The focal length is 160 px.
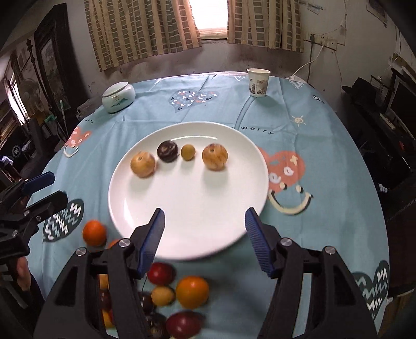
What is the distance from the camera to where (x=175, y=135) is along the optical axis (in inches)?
12.45

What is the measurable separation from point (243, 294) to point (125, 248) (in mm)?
161

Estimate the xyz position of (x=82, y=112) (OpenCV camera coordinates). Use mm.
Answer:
(-868, -411, 824)

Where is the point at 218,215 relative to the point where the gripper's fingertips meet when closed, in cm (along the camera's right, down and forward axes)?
(1.6, 2.5, 8.8)

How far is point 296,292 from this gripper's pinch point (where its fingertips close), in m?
0.096

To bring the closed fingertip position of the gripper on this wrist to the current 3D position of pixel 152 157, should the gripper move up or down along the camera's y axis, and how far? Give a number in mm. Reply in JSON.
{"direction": "up", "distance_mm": 59}

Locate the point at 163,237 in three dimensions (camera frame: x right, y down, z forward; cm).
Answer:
(-5.9, 9.2, 20.2)

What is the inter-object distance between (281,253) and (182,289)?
12.7 centimetres

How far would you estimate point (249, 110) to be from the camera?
0.384 m

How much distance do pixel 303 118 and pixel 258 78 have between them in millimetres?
173

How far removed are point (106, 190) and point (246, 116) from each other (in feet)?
1.167

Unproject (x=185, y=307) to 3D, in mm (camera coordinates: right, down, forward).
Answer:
(-22, 153, 131)

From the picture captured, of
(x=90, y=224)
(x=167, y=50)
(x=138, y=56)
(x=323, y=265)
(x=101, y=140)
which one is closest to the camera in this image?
(x=323, y=265)

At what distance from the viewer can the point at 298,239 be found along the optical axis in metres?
0.178

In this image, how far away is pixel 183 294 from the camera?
13.3cm

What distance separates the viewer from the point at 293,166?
0.835 feet

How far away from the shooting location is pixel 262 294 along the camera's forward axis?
14.2cm

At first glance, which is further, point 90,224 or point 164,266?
point 90,224

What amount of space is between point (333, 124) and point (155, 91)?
0.612 metres

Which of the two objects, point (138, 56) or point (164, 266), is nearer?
point (164, 266)

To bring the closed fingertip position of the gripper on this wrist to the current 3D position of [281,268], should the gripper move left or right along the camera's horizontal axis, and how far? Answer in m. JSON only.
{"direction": "right", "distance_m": 0.034}

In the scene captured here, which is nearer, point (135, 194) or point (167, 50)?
point (135, 194)

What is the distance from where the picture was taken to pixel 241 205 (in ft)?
0.715

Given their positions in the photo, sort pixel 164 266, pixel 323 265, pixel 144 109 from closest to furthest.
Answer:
pixel 323 265 → pixel 164 266 → pixel 144 109

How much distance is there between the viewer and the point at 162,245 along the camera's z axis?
189 millimetres

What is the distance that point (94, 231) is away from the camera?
0.618ft

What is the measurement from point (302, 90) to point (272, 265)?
576 millimetres
